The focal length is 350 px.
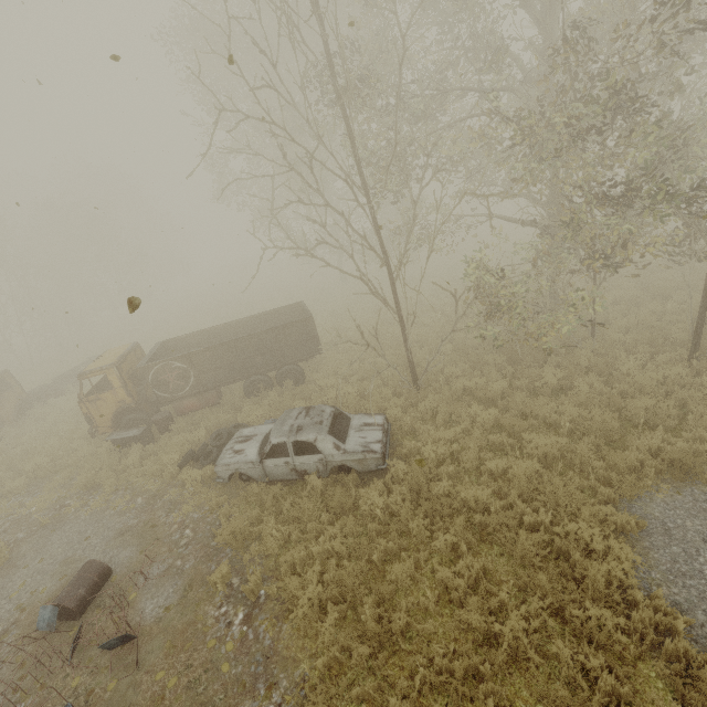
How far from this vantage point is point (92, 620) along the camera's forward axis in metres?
6.50

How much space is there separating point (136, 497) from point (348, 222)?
915 centimetres

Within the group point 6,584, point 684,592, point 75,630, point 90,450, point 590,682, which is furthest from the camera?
point 90,450

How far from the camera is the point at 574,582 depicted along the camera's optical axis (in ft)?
15.7

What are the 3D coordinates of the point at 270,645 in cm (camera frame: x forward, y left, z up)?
(543, 128, -448)

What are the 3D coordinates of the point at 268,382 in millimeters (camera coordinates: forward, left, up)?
(12734, 3044, -1055)

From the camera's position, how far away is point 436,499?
21.2ft

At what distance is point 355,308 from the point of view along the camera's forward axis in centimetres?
2011

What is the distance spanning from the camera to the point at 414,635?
16.8ft

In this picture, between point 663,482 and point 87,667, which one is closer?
point 87,667

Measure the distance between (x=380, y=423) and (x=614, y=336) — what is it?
7858 millimetres

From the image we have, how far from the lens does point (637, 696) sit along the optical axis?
4055mm

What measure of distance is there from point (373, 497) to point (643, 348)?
346 inches

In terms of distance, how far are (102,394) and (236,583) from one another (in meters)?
8.31

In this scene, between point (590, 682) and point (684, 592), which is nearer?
point (590, 682)

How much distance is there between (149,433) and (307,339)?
6.04 meters

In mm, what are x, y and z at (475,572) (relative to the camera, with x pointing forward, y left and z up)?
(5469, -1888, -3392)

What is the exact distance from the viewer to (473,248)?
27.4 m

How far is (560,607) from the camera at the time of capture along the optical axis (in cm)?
499

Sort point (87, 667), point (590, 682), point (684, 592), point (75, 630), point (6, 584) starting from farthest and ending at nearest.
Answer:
point (6, 584) > point (75, 630) > point (87, 667) > point (684, 592) > point (590, 682)
